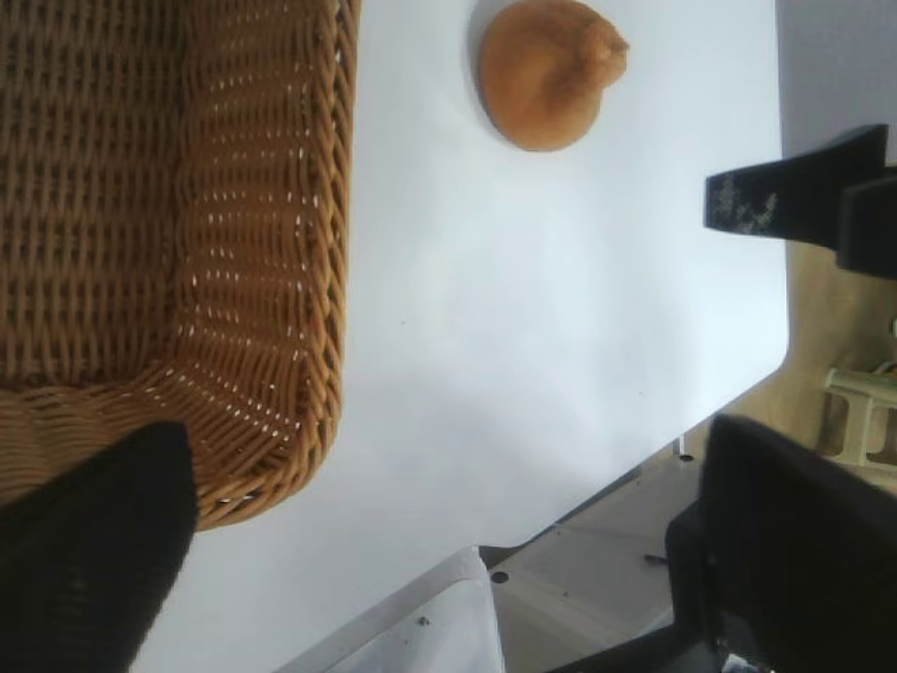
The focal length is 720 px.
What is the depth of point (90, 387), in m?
0.281
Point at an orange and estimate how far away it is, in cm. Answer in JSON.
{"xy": [547, 72], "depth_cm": 39.8}
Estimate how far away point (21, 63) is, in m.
0.252
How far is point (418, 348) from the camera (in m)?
0.415
